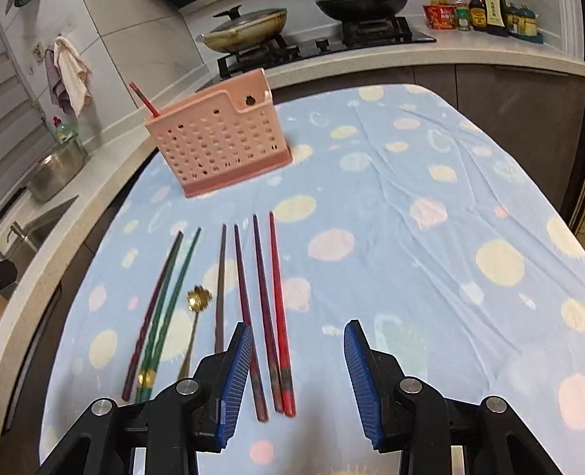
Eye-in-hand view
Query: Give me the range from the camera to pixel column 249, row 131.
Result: 393 millimetres
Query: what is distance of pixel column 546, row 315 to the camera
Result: 171 millimetres
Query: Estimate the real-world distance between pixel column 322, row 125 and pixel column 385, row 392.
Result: 498 millimetres
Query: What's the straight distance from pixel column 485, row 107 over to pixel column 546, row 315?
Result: 728 millimetres
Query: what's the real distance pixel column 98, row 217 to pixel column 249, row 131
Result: 365 millimetres
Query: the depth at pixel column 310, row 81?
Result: 696 millimetres
